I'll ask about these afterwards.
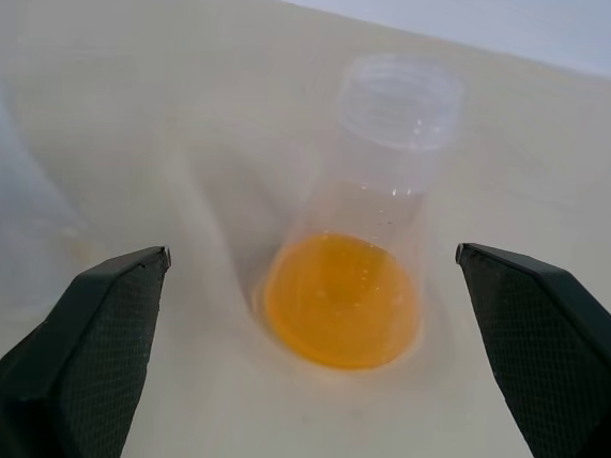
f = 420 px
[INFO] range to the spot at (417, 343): 21.9 centimetres.
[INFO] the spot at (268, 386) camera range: 21.0 centimetres.
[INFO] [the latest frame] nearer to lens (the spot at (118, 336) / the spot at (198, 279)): The spot at (118, 336).
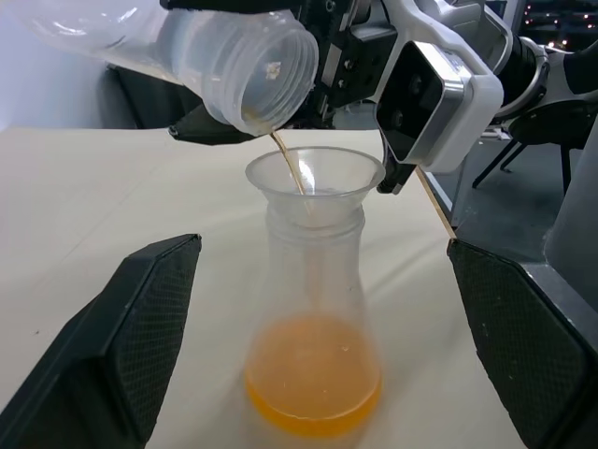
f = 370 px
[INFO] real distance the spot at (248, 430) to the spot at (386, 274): 17.7 centimetres.
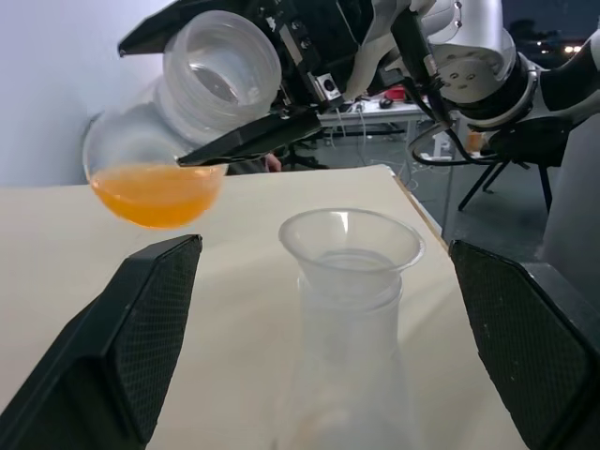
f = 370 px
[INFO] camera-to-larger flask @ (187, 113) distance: 15.7 centimetres.
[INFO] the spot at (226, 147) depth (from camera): 16.1 centimetres.
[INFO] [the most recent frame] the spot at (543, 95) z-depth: 30.2 centimetres.
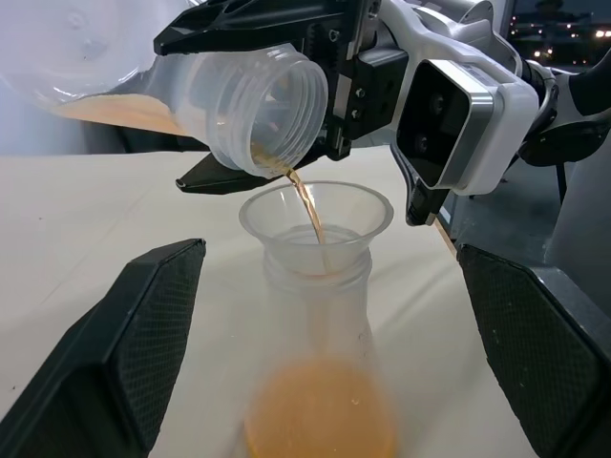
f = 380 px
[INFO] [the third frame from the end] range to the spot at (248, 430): 19.7 centimetres.
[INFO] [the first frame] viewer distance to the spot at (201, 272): 24.6 centimetres.
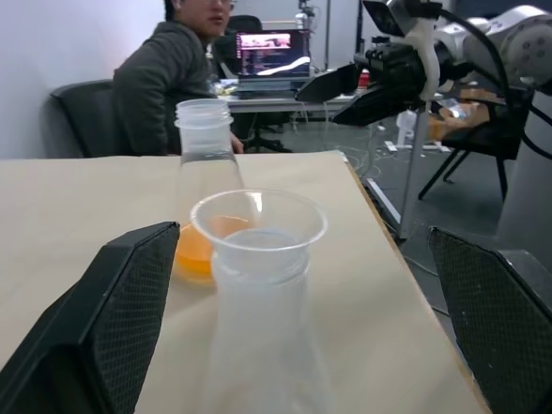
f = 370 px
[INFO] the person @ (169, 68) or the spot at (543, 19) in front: The spot at (543, 19).
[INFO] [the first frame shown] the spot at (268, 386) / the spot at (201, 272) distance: 7.8 centimetres.
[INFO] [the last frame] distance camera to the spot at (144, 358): 7.4 centimetres.
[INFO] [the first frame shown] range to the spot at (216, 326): 22.6 centimetres.
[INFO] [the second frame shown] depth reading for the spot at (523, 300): 6.8 centimetres.
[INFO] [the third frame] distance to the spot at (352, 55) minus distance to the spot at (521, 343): 8.7 centimetres.
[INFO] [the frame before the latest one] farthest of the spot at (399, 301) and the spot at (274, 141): The spot at (399, 301).
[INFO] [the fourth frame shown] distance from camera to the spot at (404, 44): 14.1 centimetres.
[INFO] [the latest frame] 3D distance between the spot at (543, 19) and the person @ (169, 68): 79.7 centimetres.
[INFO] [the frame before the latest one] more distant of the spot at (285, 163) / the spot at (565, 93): The spot at (565, 93).
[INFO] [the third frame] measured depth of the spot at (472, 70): 25.4 centimetres.
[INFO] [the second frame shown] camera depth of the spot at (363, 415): 20.4 centimetres.
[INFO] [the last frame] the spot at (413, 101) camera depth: 32.3 centimetres.
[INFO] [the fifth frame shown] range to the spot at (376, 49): 32.8 centimetres.
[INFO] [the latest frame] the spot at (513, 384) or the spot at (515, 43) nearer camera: The spot at (513, 384).
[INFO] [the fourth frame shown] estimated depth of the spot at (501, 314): 8.0 centimetres.
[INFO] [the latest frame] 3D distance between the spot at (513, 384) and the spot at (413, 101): 29.5 centimetres.
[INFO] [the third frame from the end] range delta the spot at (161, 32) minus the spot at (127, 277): 10.7 centimetres.
